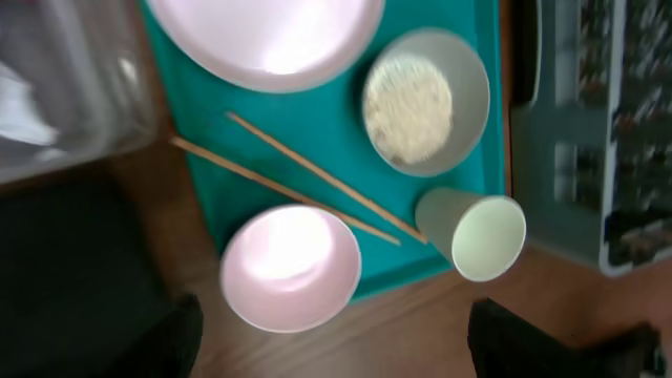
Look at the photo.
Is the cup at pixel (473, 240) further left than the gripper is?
Nope.

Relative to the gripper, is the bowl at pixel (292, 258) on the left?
Yep.

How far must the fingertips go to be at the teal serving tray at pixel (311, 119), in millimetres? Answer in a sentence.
From the fingertips, the distance to the teal serving tray at pixel (311, 119) comes to 238mm.

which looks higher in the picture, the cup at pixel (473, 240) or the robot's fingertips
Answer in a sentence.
In the picture, the cup at pixel (473, 240) appears higher than the robot's fingertips.

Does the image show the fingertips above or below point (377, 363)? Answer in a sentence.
The fingertips appear above point (377, 363) in the image.

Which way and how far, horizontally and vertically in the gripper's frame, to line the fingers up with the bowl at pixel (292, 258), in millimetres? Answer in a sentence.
The alignment correction needed for the bowl at pixel (292, 258) in the gripper's frame is 43mm to the left and 136mm down.

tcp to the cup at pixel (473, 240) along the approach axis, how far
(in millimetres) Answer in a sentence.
The fingertips would draw level with the cup at pixel (473, 240) after a forward move of 192mm.

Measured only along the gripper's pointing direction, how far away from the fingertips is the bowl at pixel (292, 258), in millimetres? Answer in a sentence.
Projected onto the approach axis, the distance from the fingertips to the bowl at pixel (292, 258) comes to 201mm.

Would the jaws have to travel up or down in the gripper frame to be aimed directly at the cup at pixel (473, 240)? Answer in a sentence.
In the gripper frame, the vertical direction toward the cup at pixel (473, 240) is down.

